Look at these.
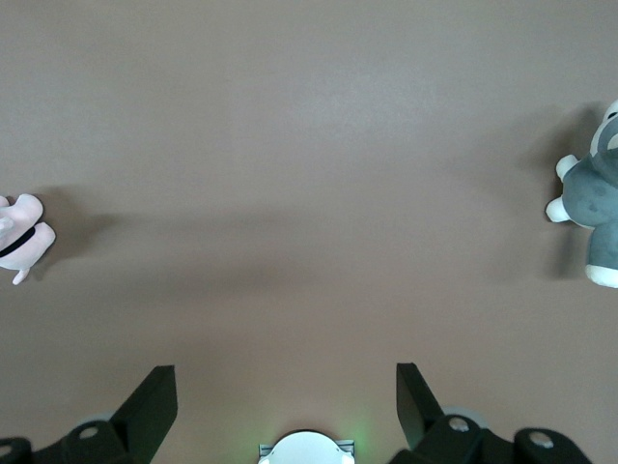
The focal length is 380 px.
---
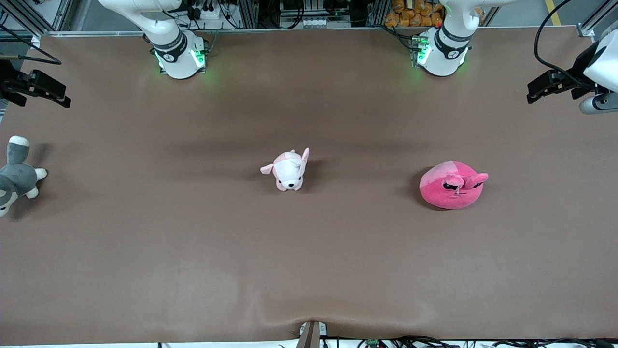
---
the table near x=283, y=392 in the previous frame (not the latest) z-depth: 70.6 cm
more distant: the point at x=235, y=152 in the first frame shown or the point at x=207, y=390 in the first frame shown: the point at x=207, y=390 in the first frame shown
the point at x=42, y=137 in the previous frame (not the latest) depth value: 59.3 cm
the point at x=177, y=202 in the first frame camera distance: 62.2 cm
